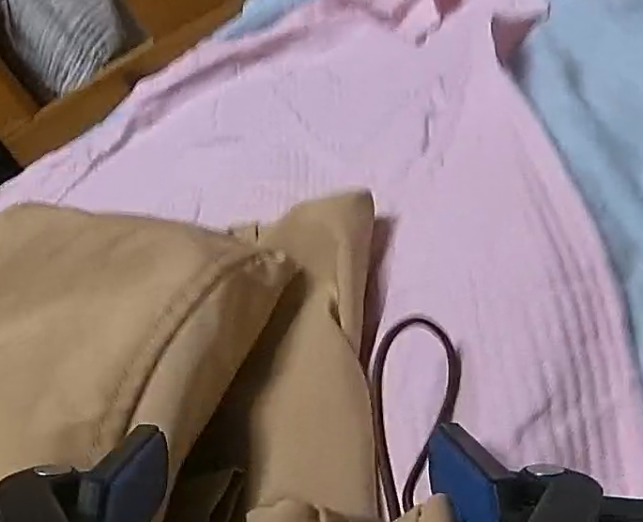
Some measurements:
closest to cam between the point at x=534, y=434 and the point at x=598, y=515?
The point at x=598, y=515.
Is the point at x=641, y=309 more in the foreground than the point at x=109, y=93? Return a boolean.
True
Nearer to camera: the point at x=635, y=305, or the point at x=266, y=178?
The point at x=635, y=305.
